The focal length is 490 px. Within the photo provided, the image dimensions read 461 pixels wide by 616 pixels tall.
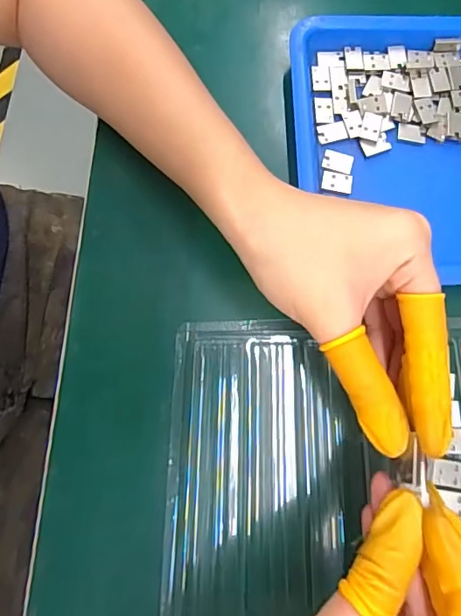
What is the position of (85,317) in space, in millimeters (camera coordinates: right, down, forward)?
(-79, 0, 293)

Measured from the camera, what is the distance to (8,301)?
426 mm

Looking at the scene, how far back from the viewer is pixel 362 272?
198mm

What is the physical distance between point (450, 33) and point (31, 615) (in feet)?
1.245

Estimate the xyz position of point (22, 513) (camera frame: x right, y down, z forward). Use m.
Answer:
(-0.155, 0.142, 0.454)

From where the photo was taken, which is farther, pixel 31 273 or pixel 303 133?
pixel 31 273

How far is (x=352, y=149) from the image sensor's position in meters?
0.287

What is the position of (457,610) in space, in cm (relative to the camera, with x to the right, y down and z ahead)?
(7.5, 9.2, 18.7)

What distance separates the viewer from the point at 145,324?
11.35 inches

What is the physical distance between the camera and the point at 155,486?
0.965 ft

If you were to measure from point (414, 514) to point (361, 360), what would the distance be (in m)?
0.054

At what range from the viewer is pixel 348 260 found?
0.648 ft

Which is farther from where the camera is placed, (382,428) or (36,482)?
(36,482)

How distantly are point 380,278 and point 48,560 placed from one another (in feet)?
0.670

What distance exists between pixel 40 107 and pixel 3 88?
0.289ft

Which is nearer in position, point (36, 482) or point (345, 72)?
point (345, 72)

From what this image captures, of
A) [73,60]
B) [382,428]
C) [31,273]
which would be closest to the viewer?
[382,428]

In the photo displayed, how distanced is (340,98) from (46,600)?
0.296 meters

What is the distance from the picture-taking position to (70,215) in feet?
1.569

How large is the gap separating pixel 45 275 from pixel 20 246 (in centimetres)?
3.2

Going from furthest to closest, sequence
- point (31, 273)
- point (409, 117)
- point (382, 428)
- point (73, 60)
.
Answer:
1. point (31, 273)
2. point (409, 117)
3. point (73, 60)
4. point (382, 428)

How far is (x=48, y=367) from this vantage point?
0.481 m

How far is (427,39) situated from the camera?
0.279m
